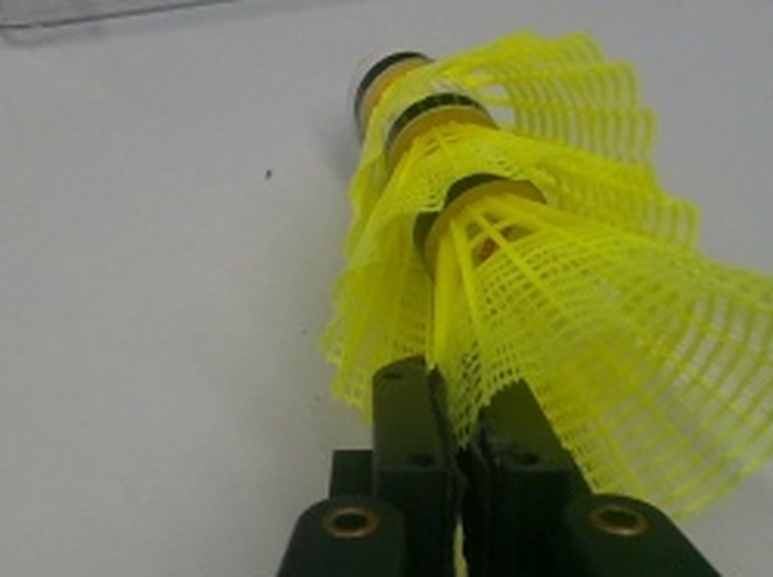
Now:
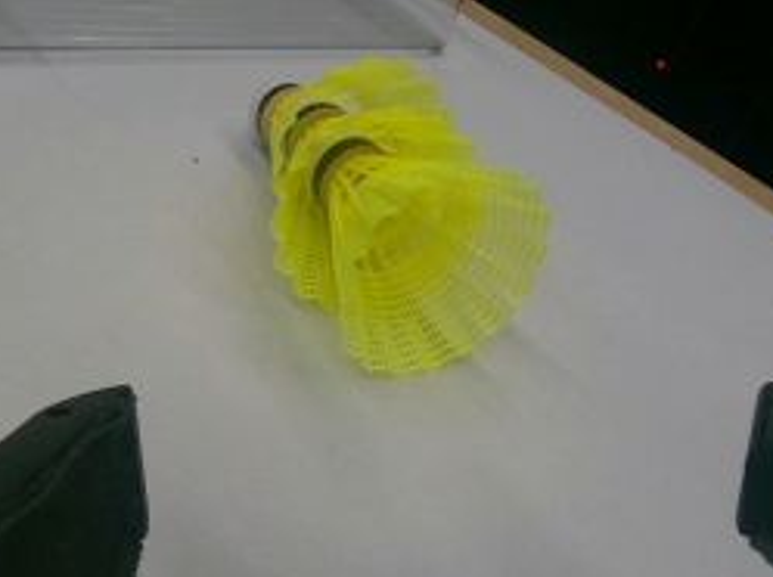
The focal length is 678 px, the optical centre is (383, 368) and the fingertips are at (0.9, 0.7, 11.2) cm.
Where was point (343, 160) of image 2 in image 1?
[464, 203]
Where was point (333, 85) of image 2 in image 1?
[472, 62]
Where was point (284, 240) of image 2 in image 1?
[358, 333]
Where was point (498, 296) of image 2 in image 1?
[718, 449]
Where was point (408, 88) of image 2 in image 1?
[586, 74]
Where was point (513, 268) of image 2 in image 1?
[753, 407]
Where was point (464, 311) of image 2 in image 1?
[651, 459]
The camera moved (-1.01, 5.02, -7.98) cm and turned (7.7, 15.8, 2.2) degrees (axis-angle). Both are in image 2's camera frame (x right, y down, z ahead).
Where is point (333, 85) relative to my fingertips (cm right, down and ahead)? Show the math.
Same point in image 1: (472, 62)
Lens distortion: small
With the camera's turn undone = (472, 62) rotated by (-7.7, -15.8, -2.2) degrees = (274, 166)
Shift in y = 166 - 85 = 81 px
Pixels from centre = 166 - 368 = -202 px
Depth = (focal length * move down - pixels from centre * move ahead) / shift = (678 * 5.02 - (-202) * (-7.98)) / 81 = (3403.56 - 1611.96) / 81 = 1791.6 / 81 = 22.1 cm
Right of the camera = (x - centre x) * depth / focal length = (333 - 383) * 22.1 / 678 = -1.6 cm
Down from the camera = (y - centre y) * depth / focal length = (85 - 368) * 22.1 / 678 = -9.2 cm
Offset = (right, down, depth) - fingertips = (-1.6, -9.2, 22.1) - (0.9, 0.7, 11.2) = (-2.5, -9.9, 10.9) cm
Would closing now pinch that exact spot? no
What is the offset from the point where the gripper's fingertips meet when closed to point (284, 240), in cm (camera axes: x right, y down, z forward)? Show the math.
Same point in image 1: (358, 333)
Lens distortion: small
With the camera's turn undone = (358, 333) rotated by (-7.7, -15.8, -2.2) degrees = (164, 430)
Shift in y = 430 - 240 = 190 px
Pixels from centre = 430 - 368 = 62 px
Depth = (focal length * move down - pixels from centre * move ahead) / shift = (678 * 5.02 - 62 * (-7.98)) / 190 = (3403.56 - (-494.76)) / 190 = 3898.32 / 190 = 20.5 cm
Right of the camera = (x - centre x) * depth / focal length = (284 - 383) * 20.5 / 678 = -3.0 cm
Down from the camera = (y - centre y) * depth / focal length = (240 - 368) * 20.5 / 678 = -3.9 cm
Offset = (right, down, depth) - fingertips = (-3.0, -3.9, 20.5) - (0.9, 0.7, 11.2) = (-3.9, -4.6, 9.3) cm
Would closing now pinch that exact spot? no
